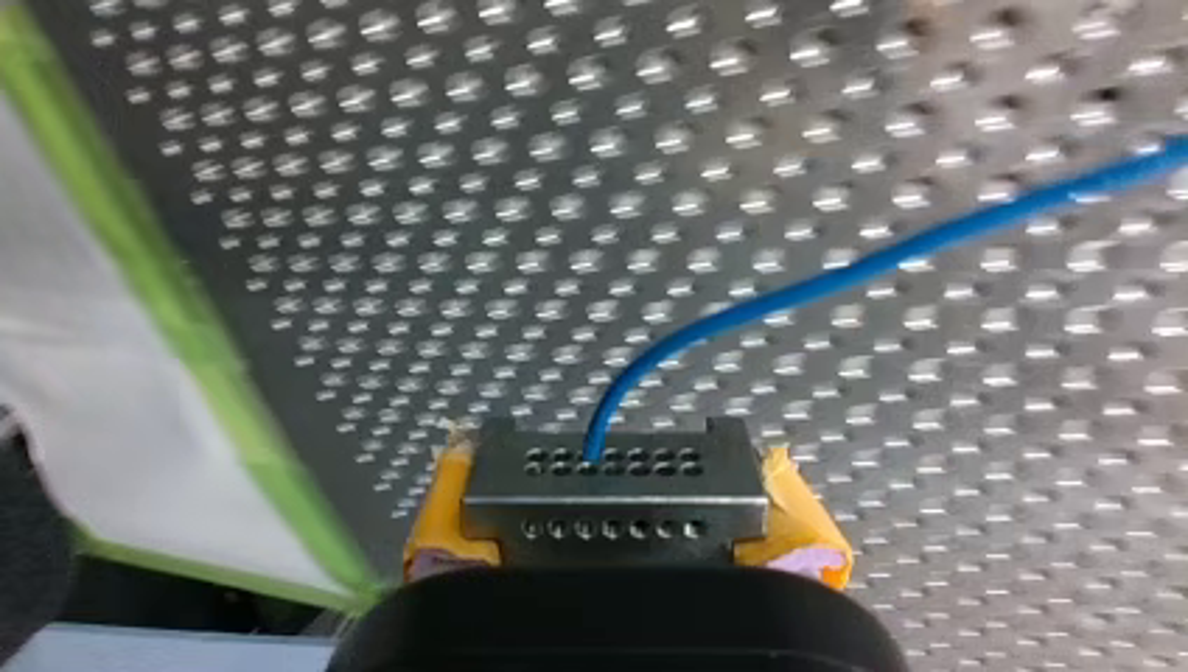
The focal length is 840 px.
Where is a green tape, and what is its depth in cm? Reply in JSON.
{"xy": [102, 189], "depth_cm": 33.5}
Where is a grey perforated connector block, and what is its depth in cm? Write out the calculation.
Location: (654, 508)
Endpoints: (466, 494), (763, 490)
Size in the image = √((763 - 466)² + (494 - 490)²) = 297 px
True size ≈ 4.3 cm
Depth = focal length · true size / size in the image = 840 · 4.3 / 297 = 12.2 cm
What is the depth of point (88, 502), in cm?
58.9
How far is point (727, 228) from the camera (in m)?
0.246
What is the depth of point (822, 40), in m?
0.200
